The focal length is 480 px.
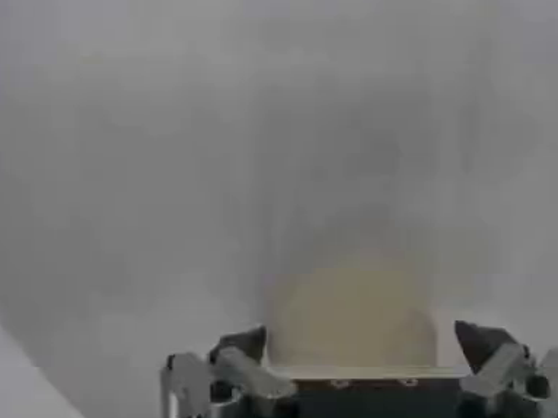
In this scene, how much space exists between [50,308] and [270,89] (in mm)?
132

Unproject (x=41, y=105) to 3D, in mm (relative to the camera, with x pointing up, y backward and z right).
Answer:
(42, -206, -95)

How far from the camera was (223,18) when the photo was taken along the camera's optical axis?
21.4cm

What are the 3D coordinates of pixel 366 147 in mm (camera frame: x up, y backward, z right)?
(29, -222, 42)

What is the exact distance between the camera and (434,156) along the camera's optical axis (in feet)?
0.738

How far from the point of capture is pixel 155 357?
0.711 feet

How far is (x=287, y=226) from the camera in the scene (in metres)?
0.221

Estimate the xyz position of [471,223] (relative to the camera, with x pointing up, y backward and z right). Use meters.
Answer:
(-0.007, -0.228, 0.097)

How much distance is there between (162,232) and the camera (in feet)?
0.704

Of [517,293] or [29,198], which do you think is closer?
[29,198]

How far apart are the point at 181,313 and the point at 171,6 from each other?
0.436 feet

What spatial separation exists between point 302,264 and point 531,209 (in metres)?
0.121

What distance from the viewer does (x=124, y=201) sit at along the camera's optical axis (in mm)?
212

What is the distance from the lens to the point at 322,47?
0.218 metres

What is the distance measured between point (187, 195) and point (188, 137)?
2.5 cm

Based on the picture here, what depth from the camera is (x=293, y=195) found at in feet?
0.722

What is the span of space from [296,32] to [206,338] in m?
0.144

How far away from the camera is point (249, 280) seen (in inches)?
8.65

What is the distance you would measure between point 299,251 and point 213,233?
40 millimetres
